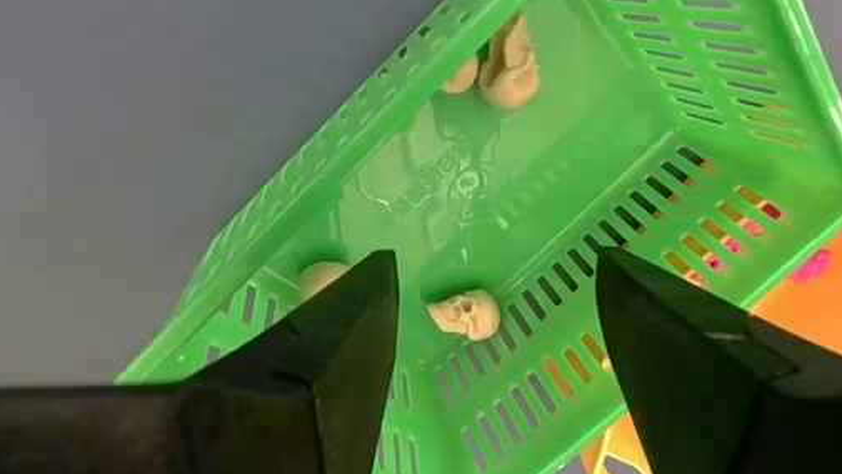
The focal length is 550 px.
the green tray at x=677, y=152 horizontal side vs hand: right
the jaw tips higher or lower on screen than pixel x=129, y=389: higher
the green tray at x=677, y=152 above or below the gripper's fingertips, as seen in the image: above
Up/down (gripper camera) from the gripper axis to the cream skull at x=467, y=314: down
